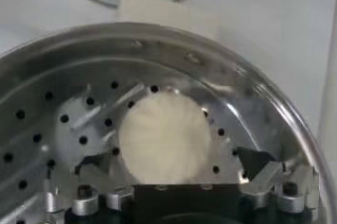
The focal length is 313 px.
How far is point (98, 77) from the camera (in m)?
0.263
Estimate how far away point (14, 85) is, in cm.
23.4
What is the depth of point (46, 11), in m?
0.414
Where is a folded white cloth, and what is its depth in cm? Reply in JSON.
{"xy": [170, 10], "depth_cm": 23.5}
